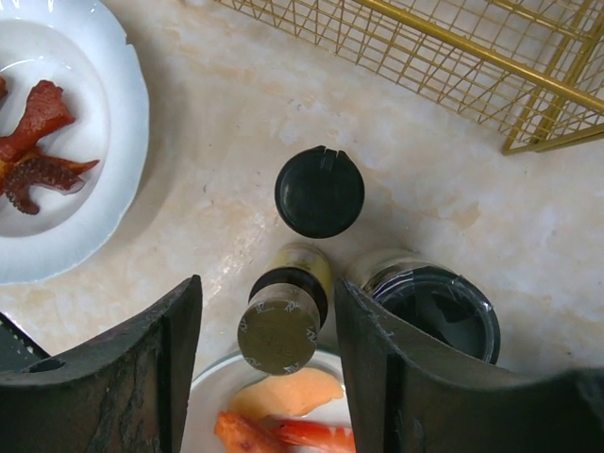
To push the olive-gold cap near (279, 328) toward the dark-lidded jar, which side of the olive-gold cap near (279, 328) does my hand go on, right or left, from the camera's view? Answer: left
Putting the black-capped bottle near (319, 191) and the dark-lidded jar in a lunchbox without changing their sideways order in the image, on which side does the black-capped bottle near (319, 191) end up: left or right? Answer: left
